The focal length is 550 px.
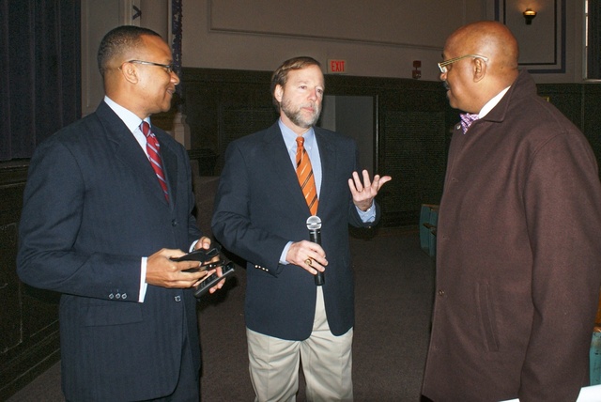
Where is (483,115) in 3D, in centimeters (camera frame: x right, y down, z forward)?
(57, -27, 172)

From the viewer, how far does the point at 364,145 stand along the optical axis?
8.86 m

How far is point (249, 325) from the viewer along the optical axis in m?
2.25

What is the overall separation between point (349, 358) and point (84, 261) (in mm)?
1180

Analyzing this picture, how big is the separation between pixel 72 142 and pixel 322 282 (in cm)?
93

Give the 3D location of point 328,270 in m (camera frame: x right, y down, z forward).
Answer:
(0.11, 0.28, 2.20)

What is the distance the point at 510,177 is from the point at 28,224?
135cm

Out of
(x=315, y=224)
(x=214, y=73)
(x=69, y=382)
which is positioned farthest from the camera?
(x=214, y=73)

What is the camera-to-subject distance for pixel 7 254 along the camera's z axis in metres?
3.25

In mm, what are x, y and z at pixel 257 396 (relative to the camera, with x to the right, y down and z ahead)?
(-178, 813, 2281)

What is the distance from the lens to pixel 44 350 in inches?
140

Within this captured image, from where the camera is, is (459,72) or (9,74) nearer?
(459,72)

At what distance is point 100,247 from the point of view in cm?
166

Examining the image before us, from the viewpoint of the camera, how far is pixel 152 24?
19.2ft

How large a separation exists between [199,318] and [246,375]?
1156 mm

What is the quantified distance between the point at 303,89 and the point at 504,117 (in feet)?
2.87

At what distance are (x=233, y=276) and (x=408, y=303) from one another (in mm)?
1578

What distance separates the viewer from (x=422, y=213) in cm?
683

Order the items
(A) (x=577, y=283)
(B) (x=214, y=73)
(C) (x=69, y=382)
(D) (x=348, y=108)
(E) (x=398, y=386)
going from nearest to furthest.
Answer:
(A) (x=577, y=283) < (C) (x=69, y=382) < (E) (x=398, y=386) < (B) (x=214, y=73) < (D) (x=348, y=108)

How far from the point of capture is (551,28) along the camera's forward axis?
359 inches

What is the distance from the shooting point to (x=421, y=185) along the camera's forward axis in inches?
350

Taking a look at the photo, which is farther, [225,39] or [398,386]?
[225,39]

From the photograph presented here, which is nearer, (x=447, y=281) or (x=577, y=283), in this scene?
(x=577, y=283)
